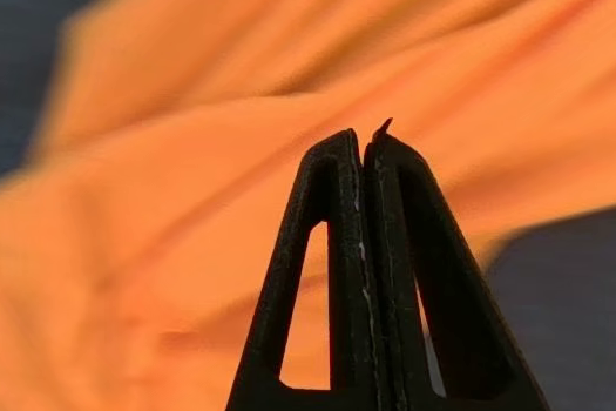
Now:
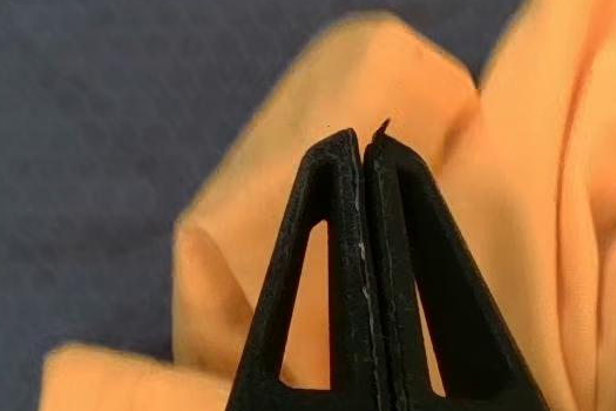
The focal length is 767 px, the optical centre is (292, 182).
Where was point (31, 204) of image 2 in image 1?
[41, 36]
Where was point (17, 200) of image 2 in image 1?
[28, 29]
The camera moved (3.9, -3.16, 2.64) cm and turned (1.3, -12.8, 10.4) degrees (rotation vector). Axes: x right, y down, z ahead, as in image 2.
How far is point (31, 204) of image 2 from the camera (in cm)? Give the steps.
Match in image 1: (41, 36)
Lens distortion: small
Without the rotation = (41, 36) rotated by (-1.3, 12.8, -10.4) degrees = (201, 91)
Shift in x = 201 − 31 = 170 px
Pixels from centre = 201 − 292 = -91 px
Depth = (focal length × move right − pixels from centre × move ahead) ÷ shift = (767 × 3.9 − (-91) × 2.64) ÷ 170 = (2991.3 − (-240.24)) ÷ 170 = 3231.54 ÷ 170 = 19.0 cm
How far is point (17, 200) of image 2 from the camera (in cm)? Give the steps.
Match in image 1: (28, 29)
Lens distortion: small
Without the rotation = (28, 29) rotated by (-1.3, 12.8, -10.4) degrees = (188, 87)
Shift in x = 188 − 17 = 171 px
Pixels from centre = 188 − 292 = -104 px
Depth = (focal length × move right − pixels from centre × move ahead) ÷ shift = (767 × 3.9 − (-104) × 2.64) ÷ 171 = (2991.3 − (-274.56)) ÷ 171 = 3265.86 ÷ 171 = 19.1 cm
